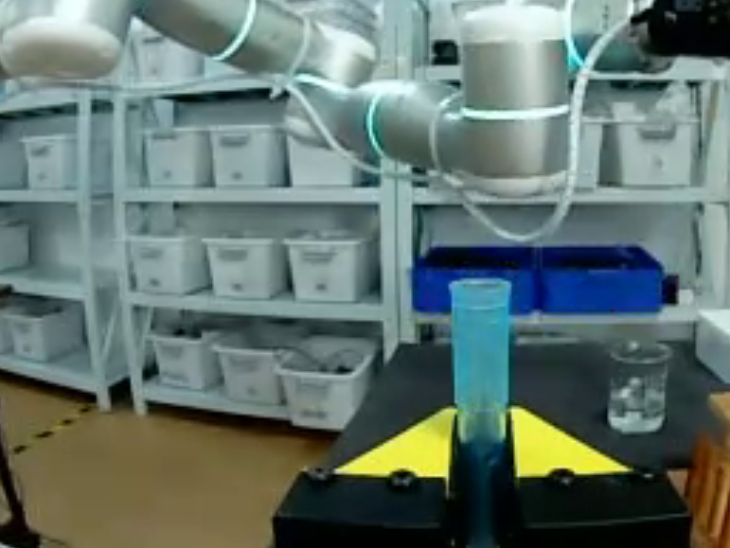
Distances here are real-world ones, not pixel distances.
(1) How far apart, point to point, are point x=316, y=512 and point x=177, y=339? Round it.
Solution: Around 2.5 meters.
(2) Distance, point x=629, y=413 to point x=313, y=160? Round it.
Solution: That's roughly 1.7 meters.
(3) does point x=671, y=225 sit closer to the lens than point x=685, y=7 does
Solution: no
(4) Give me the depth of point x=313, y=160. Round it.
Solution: Estimated at 2.1 meters.
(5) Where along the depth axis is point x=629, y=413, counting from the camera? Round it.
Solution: Close to 0.5 meters.
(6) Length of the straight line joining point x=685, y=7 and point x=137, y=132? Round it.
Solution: Estimated: 2.6 meters.
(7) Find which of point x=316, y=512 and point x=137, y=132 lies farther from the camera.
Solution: Point x=137, y=132, by depth.
